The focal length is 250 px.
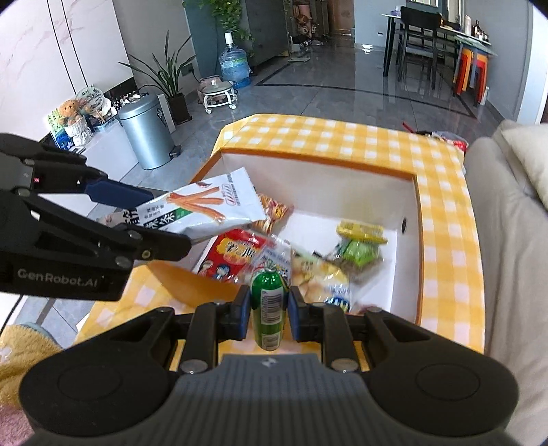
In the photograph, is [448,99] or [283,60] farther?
[283,60]

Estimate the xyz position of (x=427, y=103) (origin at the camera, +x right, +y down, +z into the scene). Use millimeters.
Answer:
(1363, -1107, 1712)

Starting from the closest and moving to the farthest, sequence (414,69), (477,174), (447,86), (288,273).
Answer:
(288,273), (477,174), (447,86), (414,69)

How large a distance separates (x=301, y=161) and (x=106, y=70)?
1.71 metres

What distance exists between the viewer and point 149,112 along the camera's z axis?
3.762 feet

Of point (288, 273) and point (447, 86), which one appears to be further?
point (447, 86)

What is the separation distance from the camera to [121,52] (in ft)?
4.03

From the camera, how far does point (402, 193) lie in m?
0.32

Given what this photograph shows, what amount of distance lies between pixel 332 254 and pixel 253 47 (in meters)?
2.71

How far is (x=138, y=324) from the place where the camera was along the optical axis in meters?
0.07

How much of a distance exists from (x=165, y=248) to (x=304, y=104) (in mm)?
1897

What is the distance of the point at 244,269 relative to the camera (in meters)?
0.32

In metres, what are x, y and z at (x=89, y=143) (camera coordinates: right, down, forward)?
(-1.036, -0.505, 1.145)

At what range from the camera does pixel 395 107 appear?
5.392 feet

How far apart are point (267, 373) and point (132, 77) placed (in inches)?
79.64

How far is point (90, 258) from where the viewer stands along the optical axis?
0.08 m

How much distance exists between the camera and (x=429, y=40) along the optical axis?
1.89 metres

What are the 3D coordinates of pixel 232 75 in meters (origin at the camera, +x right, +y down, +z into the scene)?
(-0.344, -1.447, 2.064)

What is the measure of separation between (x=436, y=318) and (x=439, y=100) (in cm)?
240.1

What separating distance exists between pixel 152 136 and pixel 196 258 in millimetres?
1160

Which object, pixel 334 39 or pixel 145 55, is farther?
pixel 334 39

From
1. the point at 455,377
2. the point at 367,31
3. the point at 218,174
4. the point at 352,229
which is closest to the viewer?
the point at 455,377

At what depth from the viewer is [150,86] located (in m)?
1.53
